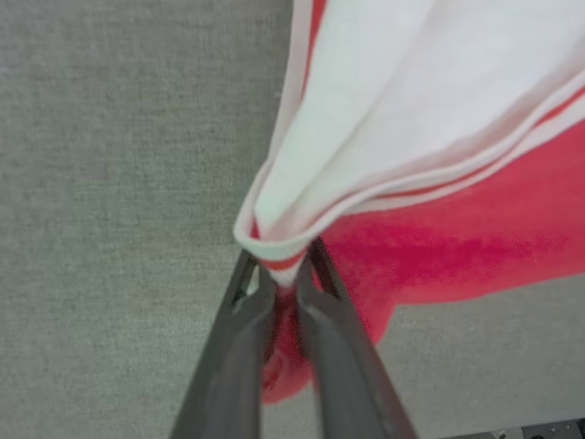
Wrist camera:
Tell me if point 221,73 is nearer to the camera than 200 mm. Yep.
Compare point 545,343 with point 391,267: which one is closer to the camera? Point 391,267.
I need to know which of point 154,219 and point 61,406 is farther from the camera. Point 61,406.
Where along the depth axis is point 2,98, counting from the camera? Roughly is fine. 116 mm.
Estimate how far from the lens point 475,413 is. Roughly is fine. 182 mm.
